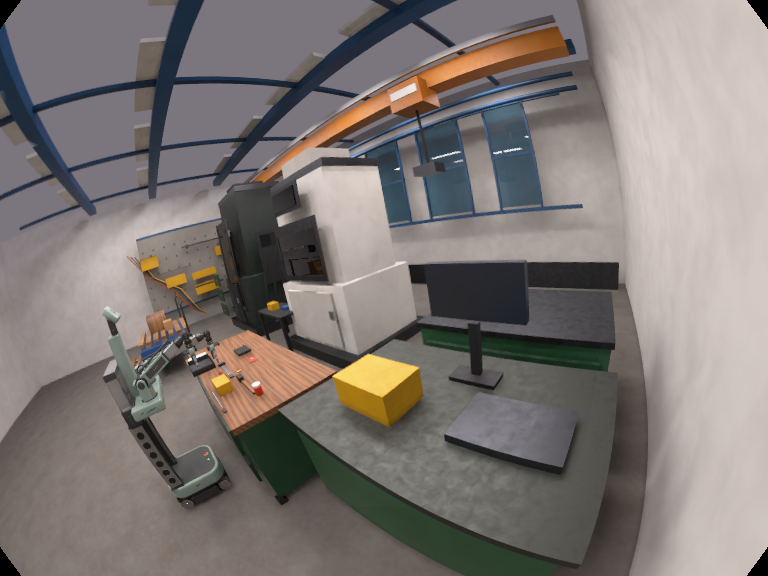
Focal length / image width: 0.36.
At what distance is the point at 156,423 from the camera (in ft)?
8.664

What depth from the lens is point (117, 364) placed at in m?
1.332

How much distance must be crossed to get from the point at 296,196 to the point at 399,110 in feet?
6.840

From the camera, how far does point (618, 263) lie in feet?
13.202

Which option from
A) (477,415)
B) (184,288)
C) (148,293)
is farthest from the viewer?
(184,288)

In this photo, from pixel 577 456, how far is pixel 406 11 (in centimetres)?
425.7

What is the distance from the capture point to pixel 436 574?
966 millimetres

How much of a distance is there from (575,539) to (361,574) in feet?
4.231

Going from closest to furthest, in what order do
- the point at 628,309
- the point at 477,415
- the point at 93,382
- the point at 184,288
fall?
the point at 477,415 → the point at 628,309 → the point at 93,382 → the point at 184,288

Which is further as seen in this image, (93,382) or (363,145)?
(363,145)

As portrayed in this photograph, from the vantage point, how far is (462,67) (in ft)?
9.921

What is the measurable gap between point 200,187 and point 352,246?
8030 mm

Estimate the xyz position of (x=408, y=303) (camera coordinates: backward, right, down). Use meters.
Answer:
(-4.427, 0.390, 0.247)

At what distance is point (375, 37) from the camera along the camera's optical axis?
2684 mm

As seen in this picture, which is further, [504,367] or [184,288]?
[184,288]

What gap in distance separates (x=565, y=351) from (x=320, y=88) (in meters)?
5.334

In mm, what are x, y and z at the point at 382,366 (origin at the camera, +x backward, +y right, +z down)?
(-1551, -9, 448)

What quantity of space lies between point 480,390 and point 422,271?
606.1cm

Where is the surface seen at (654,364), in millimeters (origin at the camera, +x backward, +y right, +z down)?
(-1622, 2468, 698)

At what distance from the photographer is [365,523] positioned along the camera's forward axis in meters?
1.422

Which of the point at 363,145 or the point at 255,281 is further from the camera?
the point at 363,145

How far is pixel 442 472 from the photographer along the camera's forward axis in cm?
95.4

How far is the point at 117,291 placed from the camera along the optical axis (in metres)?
6.022
